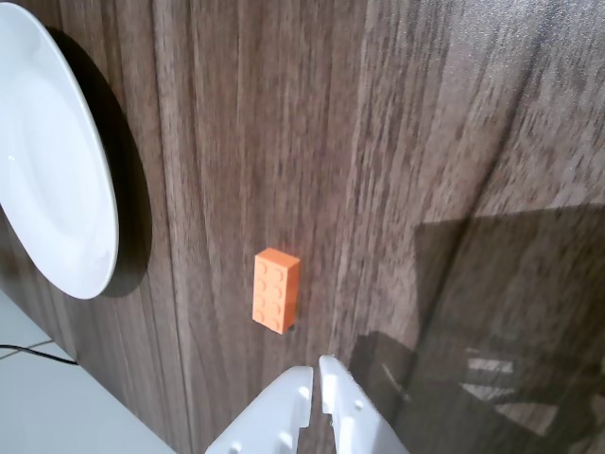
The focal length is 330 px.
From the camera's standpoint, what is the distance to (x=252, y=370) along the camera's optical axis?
179mm

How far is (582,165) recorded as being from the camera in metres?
0.078

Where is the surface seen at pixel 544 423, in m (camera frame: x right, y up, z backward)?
(0.084, -0.055, -0.101)

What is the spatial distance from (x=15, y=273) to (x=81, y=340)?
0.347ft

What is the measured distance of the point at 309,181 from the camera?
0.124 metres

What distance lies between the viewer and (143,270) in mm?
213

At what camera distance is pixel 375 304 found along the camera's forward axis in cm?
12.3

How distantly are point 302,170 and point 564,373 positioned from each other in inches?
4.06

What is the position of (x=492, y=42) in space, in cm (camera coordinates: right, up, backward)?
(5.4, 5.1, -8.1)

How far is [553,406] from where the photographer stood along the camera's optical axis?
98 mm

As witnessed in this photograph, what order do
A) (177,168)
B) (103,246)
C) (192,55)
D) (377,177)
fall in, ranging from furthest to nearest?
(103,246)
(177,168)
(192,55)
(377,177)

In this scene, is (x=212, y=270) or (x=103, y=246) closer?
(x=212, y=270)

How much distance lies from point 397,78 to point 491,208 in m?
0.046

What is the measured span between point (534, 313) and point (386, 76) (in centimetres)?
8.1

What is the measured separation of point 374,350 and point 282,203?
0.069 metres

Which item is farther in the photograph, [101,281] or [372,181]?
[101,281]

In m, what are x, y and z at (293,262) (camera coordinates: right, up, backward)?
(0.007, -0.006, -0.134)

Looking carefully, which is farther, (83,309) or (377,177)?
(83,309)

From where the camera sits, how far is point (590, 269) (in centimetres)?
8.3

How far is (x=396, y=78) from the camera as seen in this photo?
3.81 inches

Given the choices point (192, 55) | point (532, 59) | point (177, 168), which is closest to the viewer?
point (532, 59)

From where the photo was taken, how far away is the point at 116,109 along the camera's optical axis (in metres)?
0.176

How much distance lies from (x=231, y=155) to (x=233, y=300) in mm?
73
